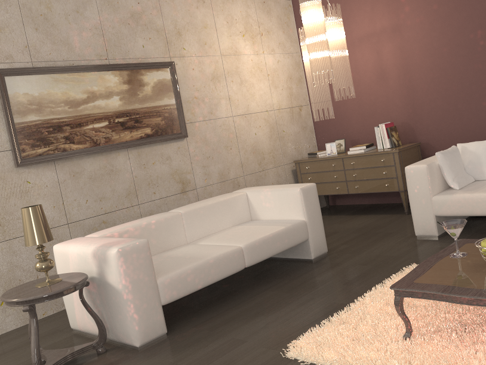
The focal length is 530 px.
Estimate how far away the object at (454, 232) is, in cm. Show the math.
Endpoints: (453, 219), (453, 257)
True size ≈ 21.8 cm
Apparent size = 257 - 219 = 38 px
Depth = focal length × true size / apparent size = 530 × 21.8 / 38 = 304.1 cm
